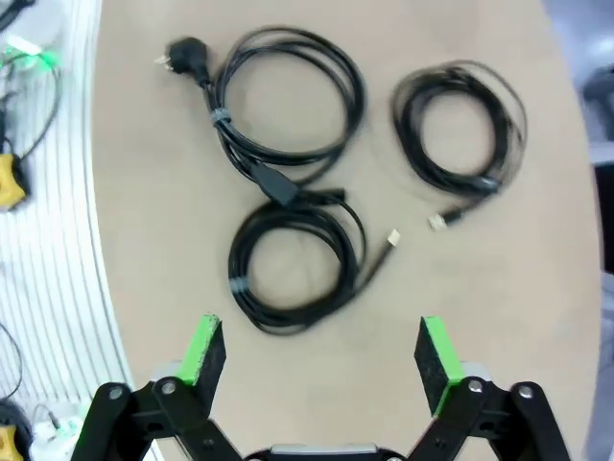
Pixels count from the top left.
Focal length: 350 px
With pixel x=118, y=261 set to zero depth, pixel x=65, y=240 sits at 5.6 inches.
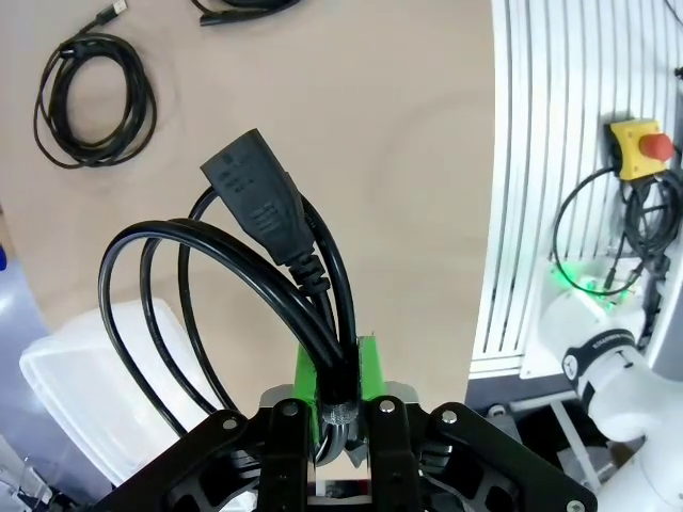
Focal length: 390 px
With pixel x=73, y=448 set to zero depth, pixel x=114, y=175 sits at -71.0 inches.
